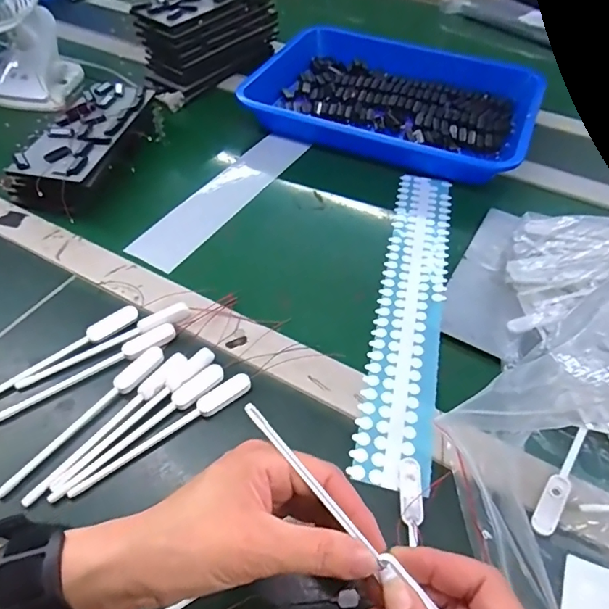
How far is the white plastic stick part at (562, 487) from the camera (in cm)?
33.6
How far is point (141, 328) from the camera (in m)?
0.393
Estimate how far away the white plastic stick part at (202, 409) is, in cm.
35.3
